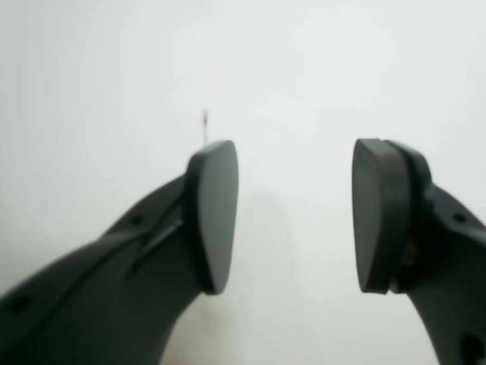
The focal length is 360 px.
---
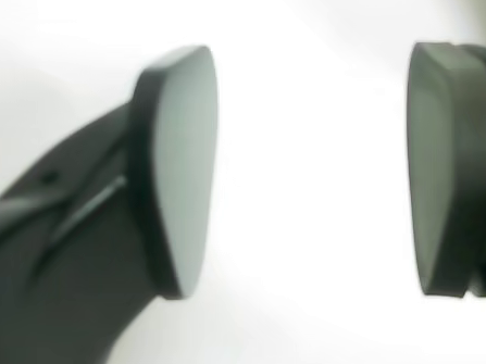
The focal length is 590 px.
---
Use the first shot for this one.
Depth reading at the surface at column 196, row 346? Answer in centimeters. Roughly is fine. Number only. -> 17
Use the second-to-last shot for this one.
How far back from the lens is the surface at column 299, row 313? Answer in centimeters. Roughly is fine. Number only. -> 17
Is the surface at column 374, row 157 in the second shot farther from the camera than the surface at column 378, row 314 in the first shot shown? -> Yes.
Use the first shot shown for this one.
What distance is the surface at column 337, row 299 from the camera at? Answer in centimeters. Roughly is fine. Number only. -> 17
